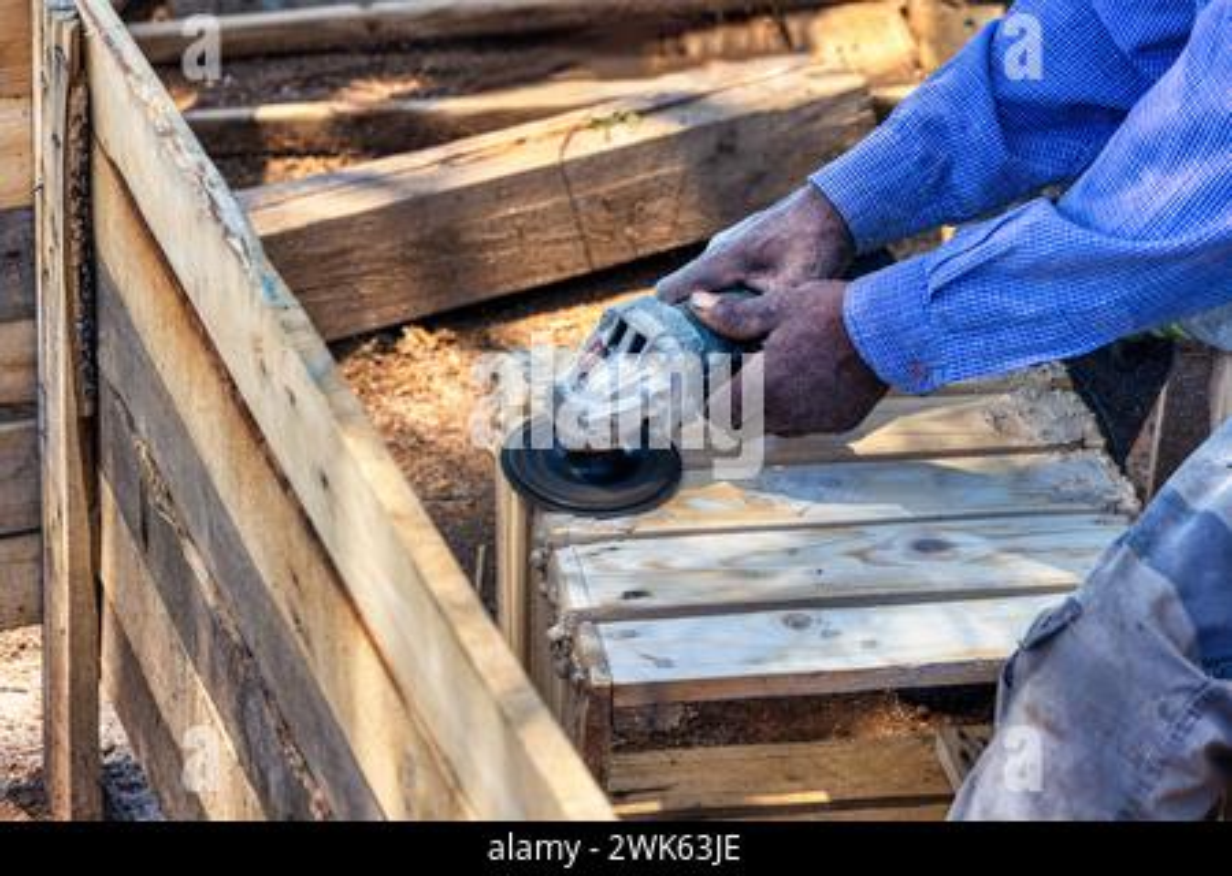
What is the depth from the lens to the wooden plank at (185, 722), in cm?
298.8
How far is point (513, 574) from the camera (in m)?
3.236
